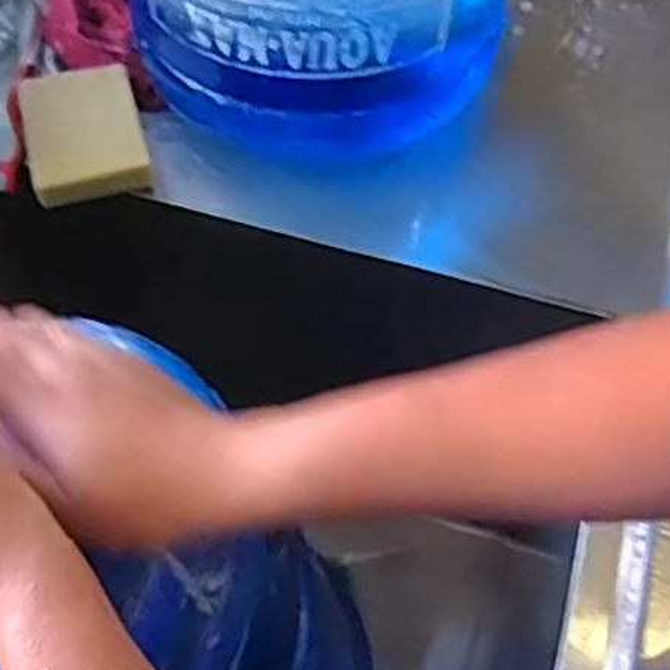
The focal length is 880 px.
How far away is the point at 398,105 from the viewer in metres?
0.65

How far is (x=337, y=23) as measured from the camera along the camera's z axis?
52.2cm

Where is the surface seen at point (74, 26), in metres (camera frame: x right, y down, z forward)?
(-0.186, -0.215, 0.646)

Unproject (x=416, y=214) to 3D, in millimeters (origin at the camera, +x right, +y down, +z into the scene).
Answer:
(52, -77, 602)

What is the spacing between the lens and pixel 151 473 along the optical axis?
0.32 metres

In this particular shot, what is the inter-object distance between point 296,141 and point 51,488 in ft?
1.15

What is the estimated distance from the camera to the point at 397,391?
1.101 feet

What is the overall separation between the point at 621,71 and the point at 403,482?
1.632 feet

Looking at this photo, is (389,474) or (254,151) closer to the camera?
(389,474)

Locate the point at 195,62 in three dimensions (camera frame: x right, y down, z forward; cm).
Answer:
(-8.8, -16.6, 56.9)

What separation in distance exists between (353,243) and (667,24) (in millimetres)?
335

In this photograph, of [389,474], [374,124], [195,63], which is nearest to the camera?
[389,474]

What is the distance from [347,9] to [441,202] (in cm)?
14.8

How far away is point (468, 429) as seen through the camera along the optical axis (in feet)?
1.06

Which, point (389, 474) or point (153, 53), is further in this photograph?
point (153, 53)

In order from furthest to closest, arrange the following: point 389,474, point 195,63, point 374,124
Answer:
point 374,124
point 195,63
point 389,474

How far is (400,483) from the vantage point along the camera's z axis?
32.2 cm

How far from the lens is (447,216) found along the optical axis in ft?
1.99

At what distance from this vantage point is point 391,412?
0.33 m

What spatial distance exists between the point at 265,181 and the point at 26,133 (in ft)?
0.55

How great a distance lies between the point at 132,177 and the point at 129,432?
1.015ft

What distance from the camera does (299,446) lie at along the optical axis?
0.33m

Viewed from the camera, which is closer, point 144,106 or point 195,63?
point 195,63
